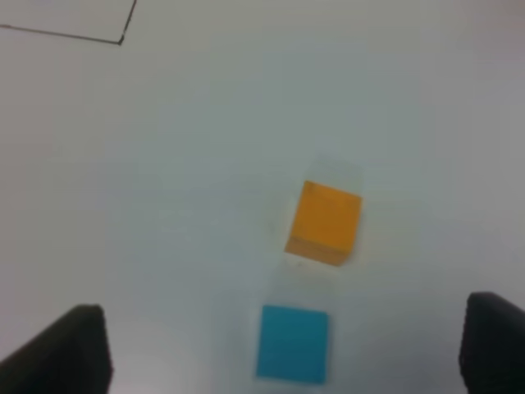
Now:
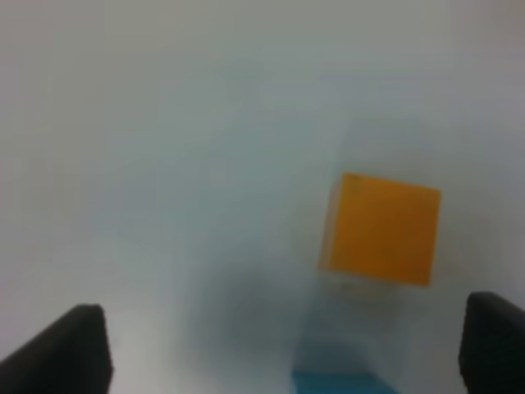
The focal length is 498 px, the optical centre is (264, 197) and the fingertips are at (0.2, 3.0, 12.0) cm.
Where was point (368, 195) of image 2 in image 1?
[318, 195]
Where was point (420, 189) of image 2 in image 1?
[349, 195]
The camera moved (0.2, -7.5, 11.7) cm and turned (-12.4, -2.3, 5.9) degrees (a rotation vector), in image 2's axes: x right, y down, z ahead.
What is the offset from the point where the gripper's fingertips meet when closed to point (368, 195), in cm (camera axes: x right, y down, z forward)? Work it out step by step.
Same point in image 1: (318, 195)
Lens distortion: small
With the camera's turn undone = (318, 195) rotated by (12.4, 2.3, -5.9) degrees = (334, 78)
Parallax in y = 78 - 195 = -117 px
Pixels from centre = 78 - 197 = -119 px
Depth = (focal length · move down - pixels from centre · move ahead) / parallax = (498 · (-7.5) - (-119) · 11.7) / (-117) = (-3735 - (-1392.3)) / (-117) = -2342.7 / (-117) = 20.0 cm
Right of the camera = (x - centre x) · depth / focal length = (368 - 264) · 20.0 / 498 = 4.2 cm
Down from the camera = (y - centre y) · depth / focal length = (195 - 197) · 20.0 / 498 = -0.1 cm
From the fingertips = (right, down, depth) - fingertips = (4.2, -0.1, 20.0) - (0.2, 3.0, 12.0) = (4.0, -3.1, 8.0) cm
Would closing now pinch that exact spot? no
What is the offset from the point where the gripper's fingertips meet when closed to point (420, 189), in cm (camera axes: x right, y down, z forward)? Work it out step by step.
Same point in image 1: (349, 195)
Lens distortion: small
With the camera's turn undone = (349, 195) rotated by (12.4, 2.3, -5.9) degrees = (366, 75)
Parallax in y = 75 - 189 = -114 px
Pixels from centre = 75 - 197 = -122 px
Depth = (focal length · move down - pixels from centre · move ahead) / parallax = (498 · (-7.5) - (-122) · 11.7) / (-114) = (-3735 - (-1427.4)) / (-114) = -2307.6 / (-114) = 20.2 cm
Right of the camera = (x - centre x) · depth / focal length = (420 - 264) · 20.2 / 498 = 6.3 cm
Down from the camera = (y - centre y) · depth / focal length = (189 - 197) · 20.2 / 498 = -0.3 cm
From the fingertips = (right, down, depth) - fingertips = (6.3, -0.3, 20.2) - (0.2, 3.0, 12.0) = (6.1, -3.3, 8.2) cm
Would closing now pinch that exact spot? no
